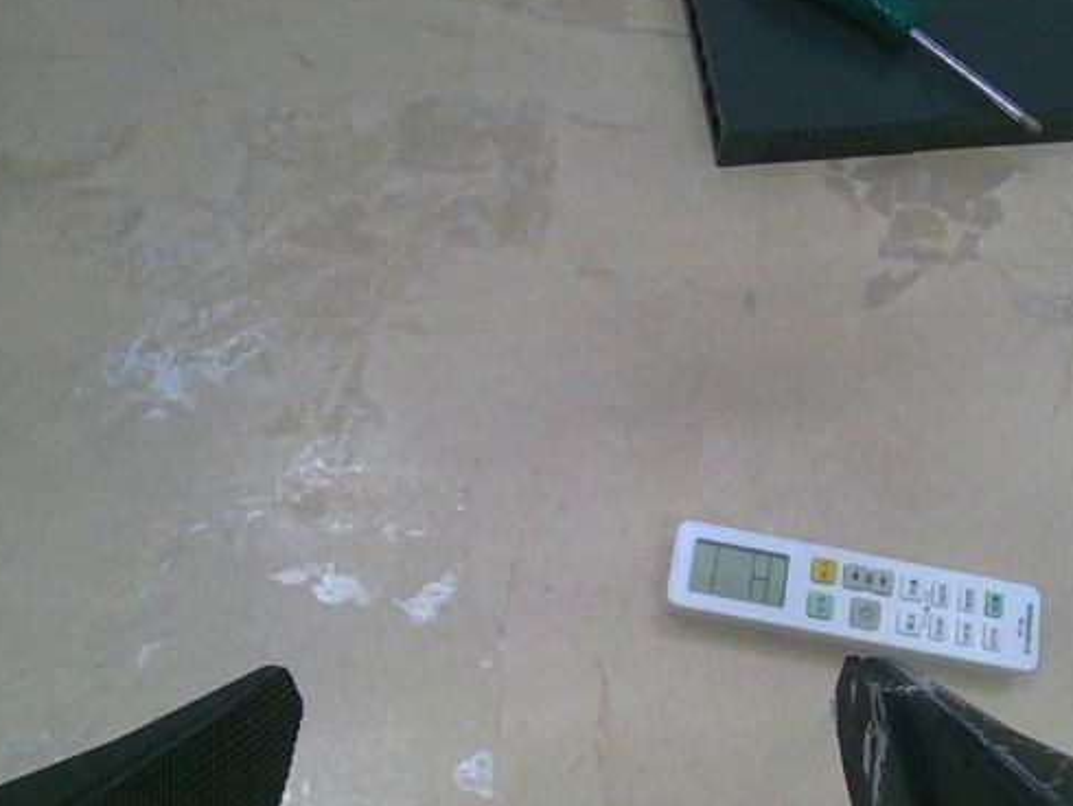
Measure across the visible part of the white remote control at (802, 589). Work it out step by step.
Real span ≈ 14.7 cm
Edges: (673, 564), (1038, 635)
Apparent span = √((1038 - 673)² + (635 - 564)²) = 372 px
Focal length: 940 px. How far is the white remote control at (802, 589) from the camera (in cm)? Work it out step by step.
Depth = focal length · real span / apparent span = 940 · 14.7 / 372 = 37.1 cm
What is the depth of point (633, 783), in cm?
35.9
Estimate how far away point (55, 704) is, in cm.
34.8
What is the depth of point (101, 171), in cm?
41.3
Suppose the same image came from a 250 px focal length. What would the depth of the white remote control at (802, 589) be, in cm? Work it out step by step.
Depth = focal length · real span / apparent span = 250 · 14.7 / 372 = 9.9 cm
